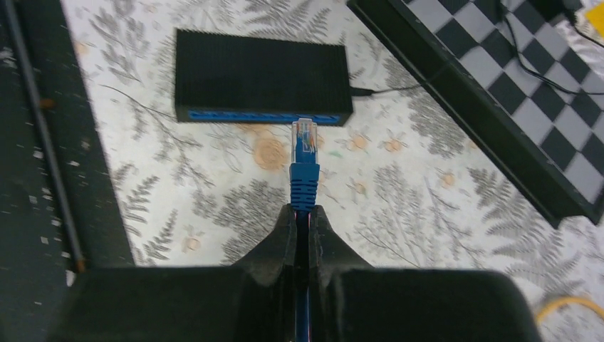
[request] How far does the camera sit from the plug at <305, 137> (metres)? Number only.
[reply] 0.138
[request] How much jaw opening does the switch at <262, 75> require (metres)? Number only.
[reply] 0.069
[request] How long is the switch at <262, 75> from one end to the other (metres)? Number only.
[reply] 0.136
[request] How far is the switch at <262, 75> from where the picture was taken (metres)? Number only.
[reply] 0.239
